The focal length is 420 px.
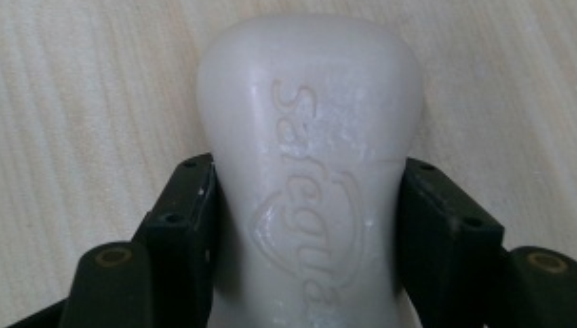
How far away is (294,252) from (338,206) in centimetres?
1.1

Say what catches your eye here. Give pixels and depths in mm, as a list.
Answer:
- white soap bar (315,212): 71 mm

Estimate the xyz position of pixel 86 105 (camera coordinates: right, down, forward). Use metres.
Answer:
(-0.055, -0.016, 0.110)

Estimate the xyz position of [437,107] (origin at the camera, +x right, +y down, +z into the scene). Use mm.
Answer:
(42, -16, 119)

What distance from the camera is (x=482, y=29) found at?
12.0 cm

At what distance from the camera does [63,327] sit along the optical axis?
0.051 m

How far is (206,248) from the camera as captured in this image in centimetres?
7.6

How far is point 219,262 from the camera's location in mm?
81

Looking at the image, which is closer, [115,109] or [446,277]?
[446,277]

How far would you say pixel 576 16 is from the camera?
0.123 m

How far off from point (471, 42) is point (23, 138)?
12.8 cm

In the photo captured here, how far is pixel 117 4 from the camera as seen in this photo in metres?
0.110

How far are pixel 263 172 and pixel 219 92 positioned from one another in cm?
1.7

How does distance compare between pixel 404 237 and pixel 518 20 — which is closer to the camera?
pixel 404 237

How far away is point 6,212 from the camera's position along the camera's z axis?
108 millimetres

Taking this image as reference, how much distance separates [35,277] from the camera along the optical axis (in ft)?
0.357

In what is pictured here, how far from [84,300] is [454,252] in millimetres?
57

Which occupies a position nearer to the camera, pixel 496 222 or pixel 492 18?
pixel 496 222
